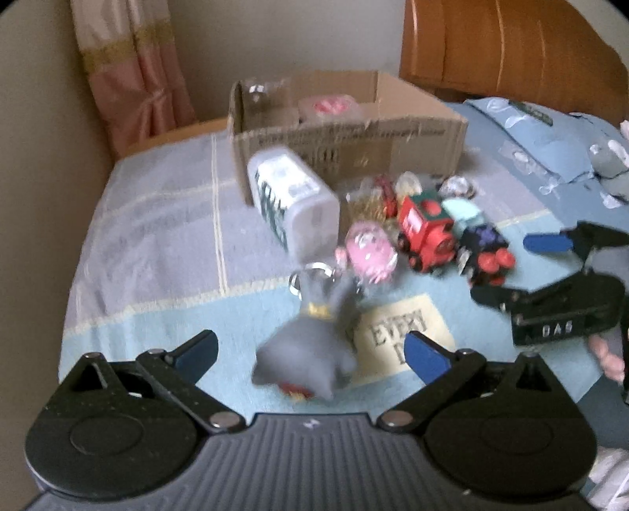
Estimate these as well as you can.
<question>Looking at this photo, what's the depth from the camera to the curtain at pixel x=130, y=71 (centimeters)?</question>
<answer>45.6</answer>
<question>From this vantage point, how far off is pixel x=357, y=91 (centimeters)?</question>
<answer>44.4</answer>
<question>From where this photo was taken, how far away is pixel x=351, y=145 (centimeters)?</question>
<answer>26.0</answer>
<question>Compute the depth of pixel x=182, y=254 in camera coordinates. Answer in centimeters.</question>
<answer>24.5</answer>
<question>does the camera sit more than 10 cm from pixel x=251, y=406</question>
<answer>Yes.</answer>
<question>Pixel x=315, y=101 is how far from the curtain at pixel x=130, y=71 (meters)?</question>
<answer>0.486</answer>
